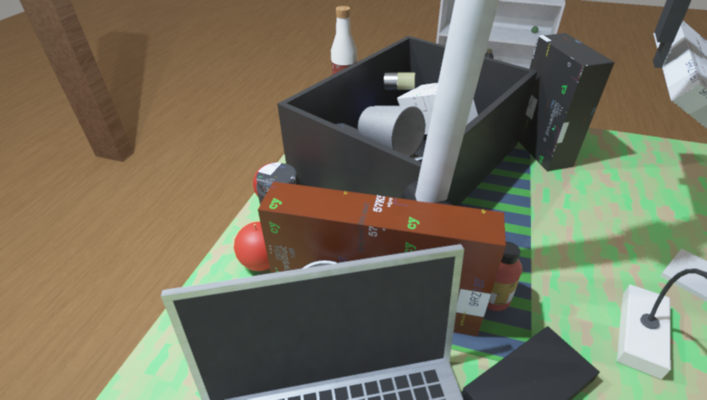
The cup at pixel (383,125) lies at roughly 706 millimetres from the camera.
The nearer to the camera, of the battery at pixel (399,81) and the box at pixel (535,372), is the box.
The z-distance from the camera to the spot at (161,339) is 604 millimetres.
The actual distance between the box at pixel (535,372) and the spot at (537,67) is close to 585 millimetres.
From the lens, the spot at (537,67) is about 853 millimetres away.
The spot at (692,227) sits 756 millimetres from the camera.
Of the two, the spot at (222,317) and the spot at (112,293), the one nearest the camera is the spot at (222,317).
